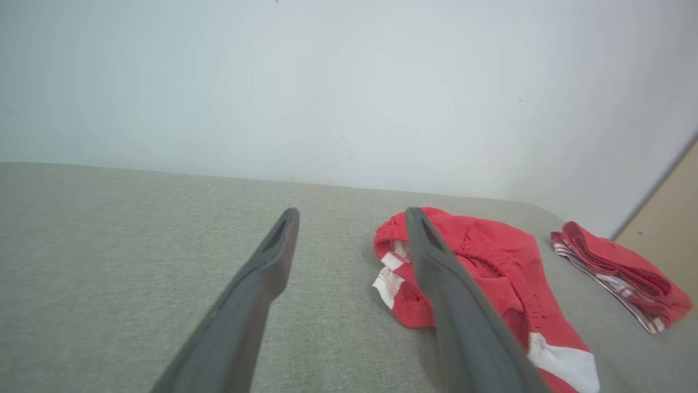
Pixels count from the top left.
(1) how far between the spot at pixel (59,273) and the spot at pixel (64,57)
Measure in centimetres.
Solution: approximately 39.9 centimetres
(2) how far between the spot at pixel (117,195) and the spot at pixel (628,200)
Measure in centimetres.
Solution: approximately 153.0 centimetres
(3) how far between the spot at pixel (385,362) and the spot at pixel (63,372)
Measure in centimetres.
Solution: approximately 21.1 centimetres
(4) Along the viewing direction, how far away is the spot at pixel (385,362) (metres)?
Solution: approximately 0.205 metres
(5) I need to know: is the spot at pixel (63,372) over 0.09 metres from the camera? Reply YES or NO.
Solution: YES
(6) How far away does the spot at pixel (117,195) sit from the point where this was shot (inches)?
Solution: approximately 11.5 inches
